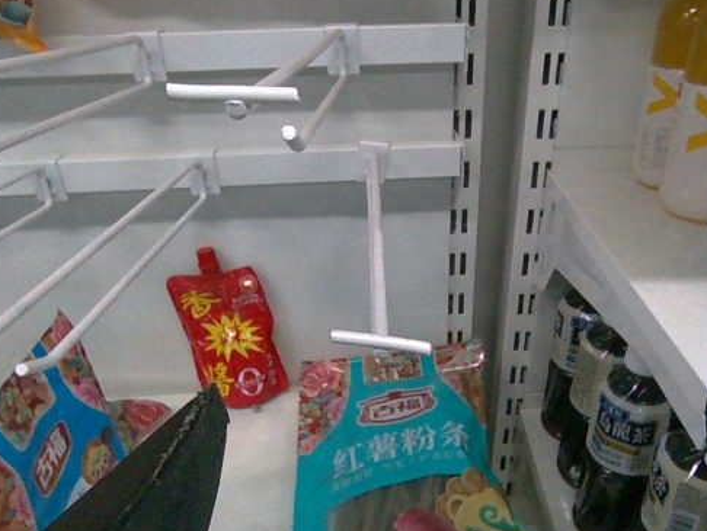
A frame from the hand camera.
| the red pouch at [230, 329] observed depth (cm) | 59.5 |
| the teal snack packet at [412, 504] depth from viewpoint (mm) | 457 |
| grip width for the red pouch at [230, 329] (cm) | 9.0 |
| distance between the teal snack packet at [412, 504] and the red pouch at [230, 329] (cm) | 26.3 |
